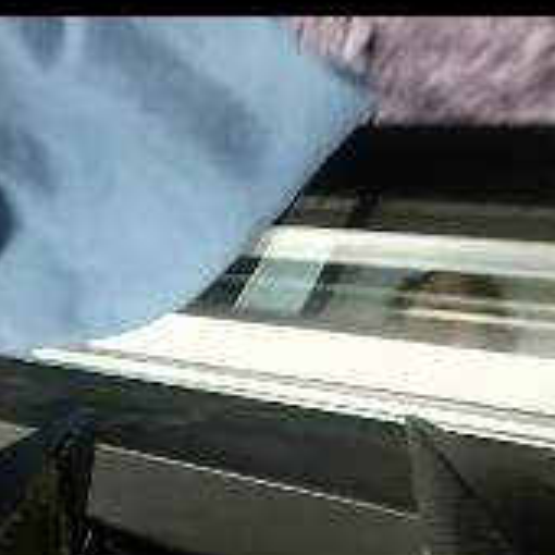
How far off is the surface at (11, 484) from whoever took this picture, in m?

0.139

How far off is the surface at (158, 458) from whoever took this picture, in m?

0.306

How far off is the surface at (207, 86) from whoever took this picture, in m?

0.204

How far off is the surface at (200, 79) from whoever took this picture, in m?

0.203

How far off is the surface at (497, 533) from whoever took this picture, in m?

0.142

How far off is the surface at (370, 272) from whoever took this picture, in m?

0.251

